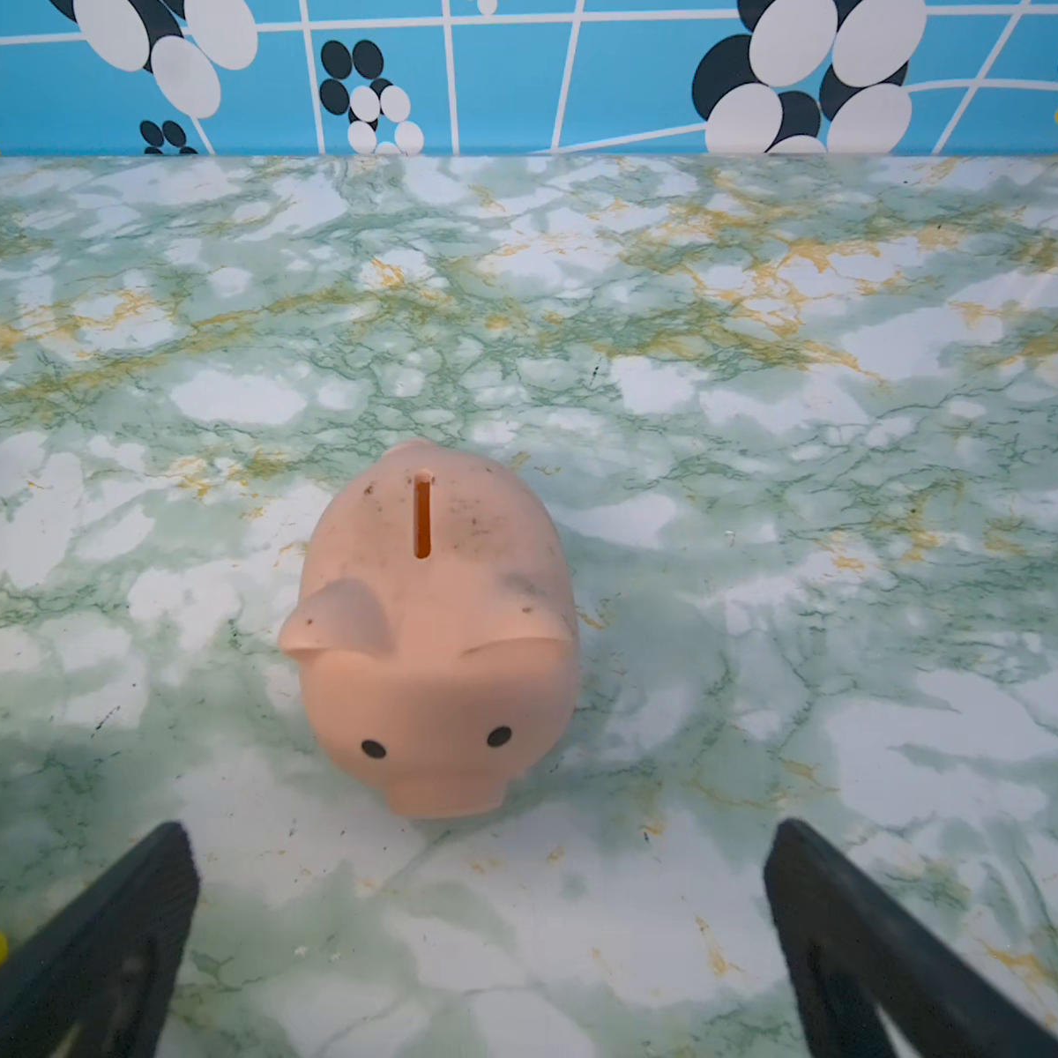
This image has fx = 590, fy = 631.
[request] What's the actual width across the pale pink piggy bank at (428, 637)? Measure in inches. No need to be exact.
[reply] 4
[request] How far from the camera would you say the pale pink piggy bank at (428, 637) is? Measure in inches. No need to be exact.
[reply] 6
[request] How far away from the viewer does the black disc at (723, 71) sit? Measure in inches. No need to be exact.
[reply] 17
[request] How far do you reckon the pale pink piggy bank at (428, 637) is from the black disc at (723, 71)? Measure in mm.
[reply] 463
